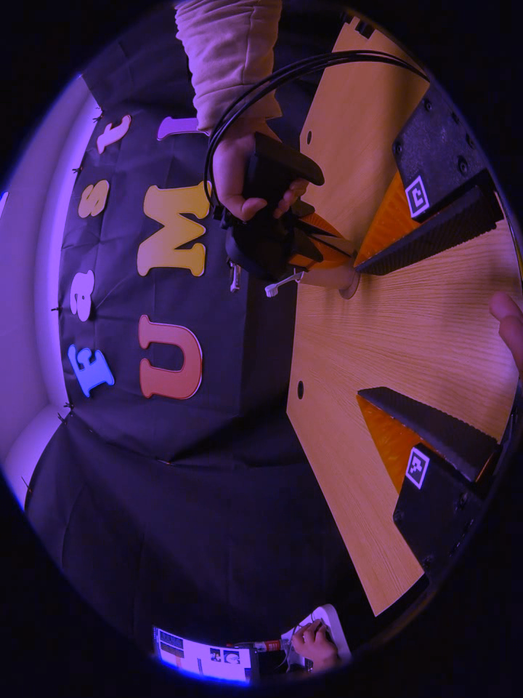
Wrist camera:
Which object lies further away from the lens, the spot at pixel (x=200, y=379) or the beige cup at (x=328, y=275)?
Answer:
The spot at pixel (x=200, y=379)
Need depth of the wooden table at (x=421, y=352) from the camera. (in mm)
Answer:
About 177 millimeters
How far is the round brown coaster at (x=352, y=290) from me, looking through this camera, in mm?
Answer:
About 333 millimeters
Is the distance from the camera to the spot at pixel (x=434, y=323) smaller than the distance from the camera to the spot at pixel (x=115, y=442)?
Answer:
Yes
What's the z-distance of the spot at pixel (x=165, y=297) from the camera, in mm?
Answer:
About 694 millimeters
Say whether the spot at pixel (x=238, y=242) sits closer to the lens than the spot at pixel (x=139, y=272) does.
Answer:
Yes
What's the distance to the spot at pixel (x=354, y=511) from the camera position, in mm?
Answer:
About 255 millimeters
